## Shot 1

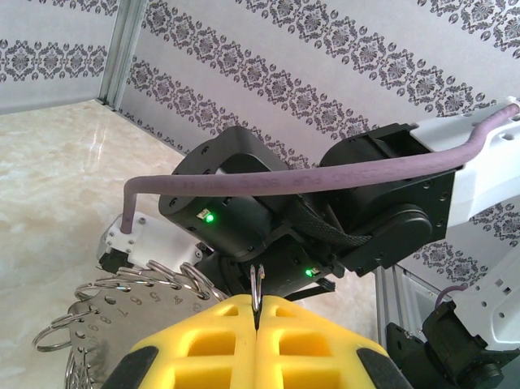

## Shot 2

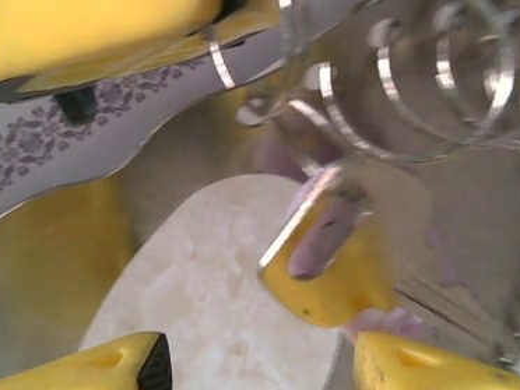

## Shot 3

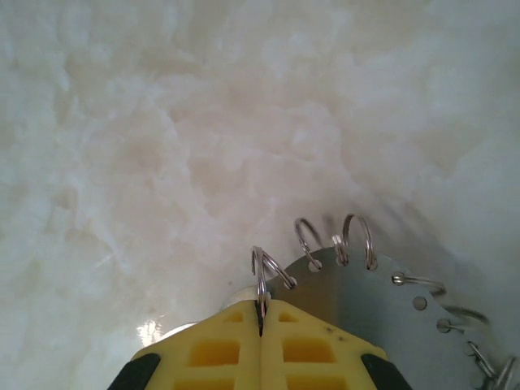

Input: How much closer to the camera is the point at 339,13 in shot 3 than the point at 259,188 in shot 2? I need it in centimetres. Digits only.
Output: 39.3
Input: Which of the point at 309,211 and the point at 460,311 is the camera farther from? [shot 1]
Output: point at 460,311
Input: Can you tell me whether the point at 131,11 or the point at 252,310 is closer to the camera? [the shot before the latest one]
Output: point at 131,11
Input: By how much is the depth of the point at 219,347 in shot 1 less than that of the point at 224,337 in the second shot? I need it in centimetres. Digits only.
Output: 36.3
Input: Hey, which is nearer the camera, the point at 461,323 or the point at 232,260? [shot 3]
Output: point at 461,323
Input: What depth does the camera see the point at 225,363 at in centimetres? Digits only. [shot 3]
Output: 7.3
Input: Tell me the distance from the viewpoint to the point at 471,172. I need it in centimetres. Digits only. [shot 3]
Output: 12.8
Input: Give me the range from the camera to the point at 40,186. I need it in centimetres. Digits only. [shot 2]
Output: 72.5
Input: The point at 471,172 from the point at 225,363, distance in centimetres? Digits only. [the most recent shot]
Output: 11.9
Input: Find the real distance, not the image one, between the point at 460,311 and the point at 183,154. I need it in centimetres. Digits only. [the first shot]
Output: 61.9
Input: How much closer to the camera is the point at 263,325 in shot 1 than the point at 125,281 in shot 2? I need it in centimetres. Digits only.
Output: 45.9
